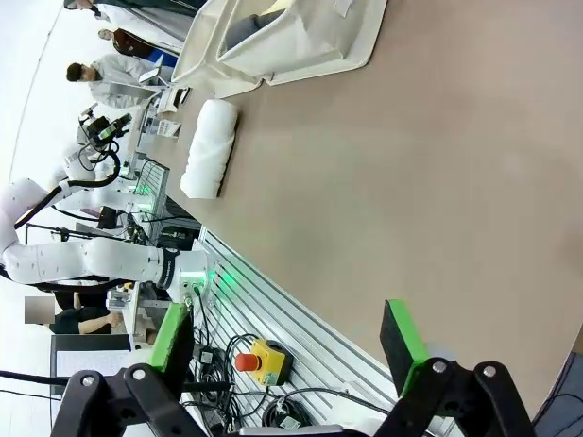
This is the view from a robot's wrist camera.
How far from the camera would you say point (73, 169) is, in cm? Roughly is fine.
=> 95 centimeters
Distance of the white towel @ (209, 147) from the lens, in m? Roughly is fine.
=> 0.68 meters
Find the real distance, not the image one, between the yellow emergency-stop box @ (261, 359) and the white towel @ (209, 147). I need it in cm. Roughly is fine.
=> 44 centimeters
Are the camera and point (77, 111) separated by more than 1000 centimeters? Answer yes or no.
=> no
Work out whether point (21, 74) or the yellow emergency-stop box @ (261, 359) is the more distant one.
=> point (21, 74)
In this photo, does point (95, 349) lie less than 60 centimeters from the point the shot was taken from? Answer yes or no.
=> no
